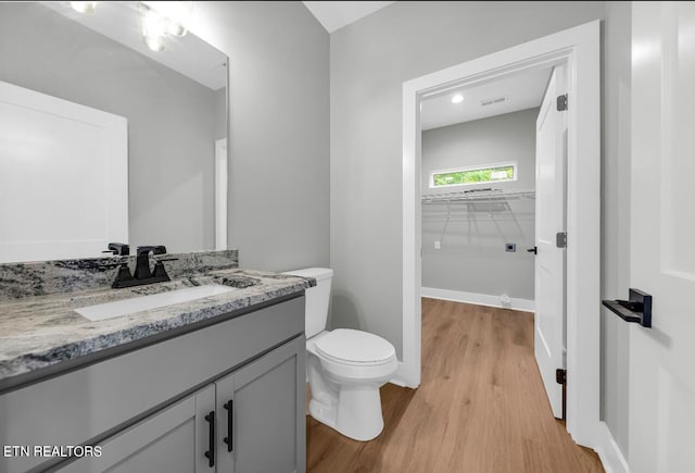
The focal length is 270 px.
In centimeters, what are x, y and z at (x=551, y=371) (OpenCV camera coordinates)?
(114, 76, 152)

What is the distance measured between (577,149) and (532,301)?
8.24 feet

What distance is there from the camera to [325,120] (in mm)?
1980

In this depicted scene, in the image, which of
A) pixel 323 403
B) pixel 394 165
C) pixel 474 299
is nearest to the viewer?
pixel 323 403

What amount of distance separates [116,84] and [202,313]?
0.94 meters

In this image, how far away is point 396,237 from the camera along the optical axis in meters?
1.77

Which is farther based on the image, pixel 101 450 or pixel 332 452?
pixel 332 452

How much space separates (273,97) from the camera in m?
1.56

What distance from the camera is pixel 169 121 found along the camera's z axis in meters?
1.15

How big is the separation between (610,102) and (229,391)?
1.82 metres

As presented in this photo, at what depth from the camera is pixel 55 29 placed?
2.80 ft

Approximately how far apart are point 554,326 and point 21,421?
196cm

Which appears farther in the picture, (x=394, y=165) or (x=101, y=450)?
(x=394, y=165)

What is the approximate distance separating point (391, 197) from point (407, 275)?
52 centimetres

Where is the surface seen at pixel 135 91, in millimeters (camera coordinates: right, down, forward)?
(-814, -554, 1041)

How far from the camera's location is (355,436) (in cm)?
132

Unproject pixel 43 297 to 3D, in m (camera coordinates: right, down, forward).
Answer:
(-0.93, 0.19, 0.84)

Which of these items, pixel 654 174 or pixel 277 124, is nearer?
pixel 654 174

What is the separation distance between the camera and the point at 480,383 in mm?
1805

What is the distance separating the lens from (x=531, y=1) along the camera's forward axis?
1.36 meters

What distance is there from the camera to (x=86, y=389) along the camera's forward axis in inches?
20.0

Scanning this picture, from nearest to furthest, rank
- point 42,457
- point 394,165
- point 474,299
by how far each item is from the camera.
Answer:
point 42,457
point 394,165
point 474,299

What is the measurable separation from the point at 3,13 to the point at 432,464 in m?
2.15
